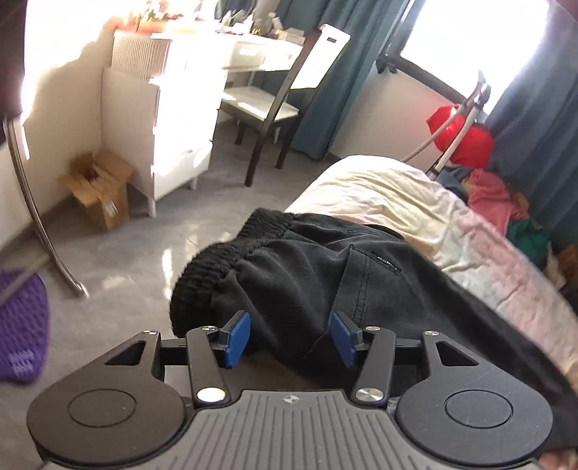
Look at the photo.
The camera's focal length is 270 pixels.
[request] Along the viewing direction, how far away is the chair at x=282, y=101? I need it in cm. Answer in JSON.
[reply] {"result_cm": 110.8}
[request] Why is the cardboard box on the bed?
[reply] It's on the floor, not the bed.
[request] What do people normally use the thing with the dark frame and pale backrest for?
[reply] Sitting on
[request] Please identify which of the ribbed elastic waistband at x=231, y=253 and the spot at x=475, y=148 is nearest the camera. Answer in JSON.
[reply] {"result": "ribbed elastic waistband"}
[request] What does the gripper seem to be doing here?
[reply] It seems to be handling or folding a dark garment on a bed.
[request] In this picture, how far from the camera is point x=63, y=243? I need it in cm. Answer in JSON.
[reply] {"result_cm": 86.9}
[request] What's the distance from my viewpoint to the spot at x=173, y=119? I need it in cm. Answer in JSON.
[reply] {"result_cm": 84.7}
